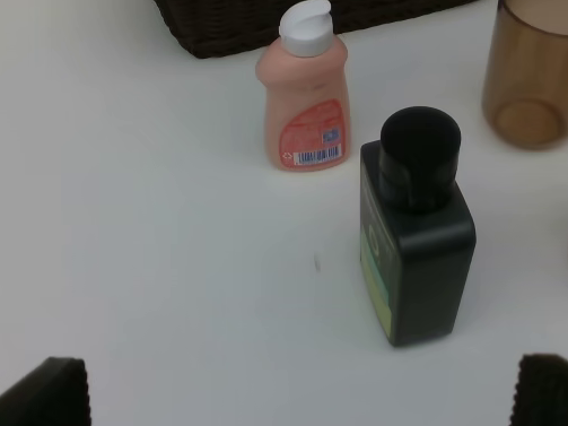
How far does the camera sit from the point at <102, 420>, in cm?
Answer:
I'd say 36.6 cm.
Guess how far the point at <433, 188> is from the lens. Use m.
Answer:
I'd estimate 0.277 m.
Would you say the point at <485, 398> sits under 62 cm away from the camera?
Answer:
Yes
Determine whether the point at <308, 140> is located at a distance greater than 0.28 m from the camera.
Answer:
Yes
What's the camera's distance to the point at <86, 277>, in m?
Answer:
About 0.417 m from the camera.
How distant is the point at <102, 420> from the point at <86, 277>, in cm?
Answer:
It's about 9.1 cm.
